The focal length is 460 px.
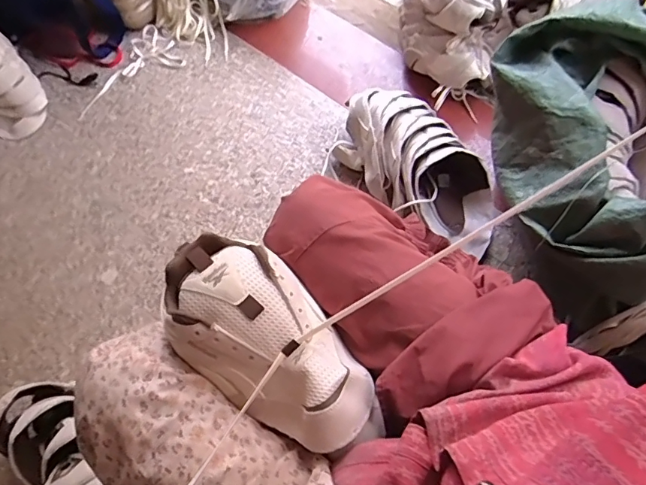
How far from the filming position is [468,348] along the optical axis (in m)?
0.38

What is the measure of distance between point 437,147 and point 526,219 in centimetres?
34.1

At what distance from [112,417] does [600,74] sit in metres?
0.70

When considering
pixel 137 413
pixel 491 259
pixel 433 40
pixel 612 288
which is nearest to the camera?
pixel 137 413

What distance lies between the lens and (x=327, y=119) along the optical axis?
3.603 feet

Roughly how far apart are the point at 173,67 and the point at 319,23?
388mm

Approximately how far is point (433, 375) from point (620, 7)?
0.55 meters

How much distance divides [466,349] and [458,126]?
2.703ft

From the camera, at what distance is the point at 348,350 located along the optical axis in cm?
43.7

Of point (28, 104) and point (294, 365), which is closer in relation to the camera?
point (294, 365)

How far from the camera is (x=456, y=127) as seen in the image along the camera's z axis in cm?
109.4

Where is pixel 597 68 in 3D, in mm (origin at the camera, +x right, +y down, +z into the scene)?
(389, -245, 636)

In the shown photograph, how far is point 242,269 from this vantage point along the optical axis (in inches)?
16.61

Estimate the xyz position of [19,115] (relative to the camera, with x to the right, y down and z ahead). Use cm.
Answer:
(-70.5, -29.3, 117.1)

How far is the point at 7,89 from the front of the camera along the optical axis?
45.24 inches

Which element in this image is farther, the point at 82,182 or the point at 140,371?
the point at 82,182

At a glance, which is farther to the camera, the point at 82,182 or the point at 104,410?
the point at 82,182

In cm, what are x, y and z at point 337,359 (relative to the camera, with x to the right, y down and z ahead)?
(1.4, 10.7, 41.3)

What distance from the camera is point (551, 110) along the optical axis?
572mm

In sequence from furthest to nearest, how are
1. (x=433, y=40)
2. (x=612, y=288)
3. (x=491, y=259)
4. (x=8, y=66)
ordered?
(x=8, y=66) > (x=433, y=40) > (x=491, y=259) > (x=612, y=288)

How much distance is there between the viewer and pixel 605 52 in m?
0.62

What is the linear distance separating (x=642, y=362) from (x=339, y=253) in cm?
49.8

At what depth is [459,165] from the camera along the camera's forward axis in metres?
0.94
